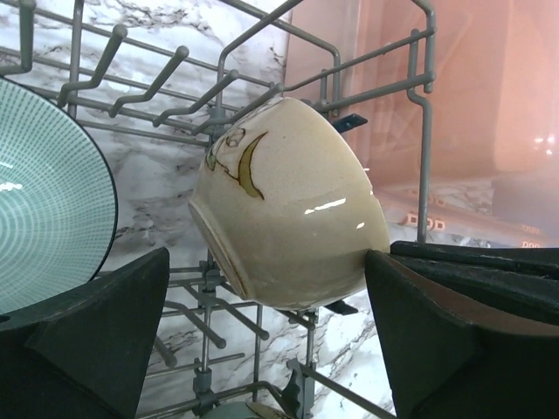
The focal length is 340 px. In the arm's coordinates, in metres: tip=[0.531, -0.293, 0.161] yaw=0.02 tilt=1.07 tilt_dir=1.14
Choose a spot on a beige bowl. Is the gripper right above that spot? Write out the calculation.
Beige bowl: at (286, 209)
Where the gripper would land: (266, 256)
Gap right in the image ~ 0.000 m
Gap up in the image ~ 0.020 m
Image right, in the arm's axes = (cos(yaw), sin(yaw)) = (cos(0.02), sin(0.02)) = (1.000, 0.020)
Image up, in the arm's axes = (-sin(yaw), cos(yaw)) = (-0.020, 1.000)
Move = gap right * image right + gap up * image up = 0.000 * (1.000, 0.020) + 0.020 * (-0.020, 1.000) = (0.000, 0.020) m
Goal = tip + move = (0.531, -0.293) + (0.000, 0.020) = (0.531, -0.273) m
Length of the move = sqrt(0.000**2 + 0.020**2) = 0.02000 m
Lined up (within 0.02 m)? 0.02000 >= 0.02, so no
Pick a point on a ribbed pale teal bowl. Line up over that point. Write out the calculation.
Ribbed pale teal bowl: at (58, 207)
Where the gripper would land: (266, 256)
Gap right in the image ~ -0.069 m
Gap up in the image ~ 0.023 m
Image right, in the arm's axes = (cos(yaw), sin(yaw)) = (cos(0.02), sin(0.02)) = (1.000, 0.020)
Image up, in the arm's axes = (-sin(yaw), cos(yaw)) = (-0.020, 1.000)
Move = gap right * image right + gap up * image up = -0.069 * (1.000, 0.020) + 0.023 * (-0.020, 1.000) = (-0.069, 0.022) m
Goal = tip + move = (0.531, -0.293) + (-0.069, 0.022) = (0.462, -0.271) m
Length of the move = sqrt((-0.069)**2 + 0.022**2) = 0.072 m
Already lined up (within 0.02 m)? 0.072 >= 0.02, so no
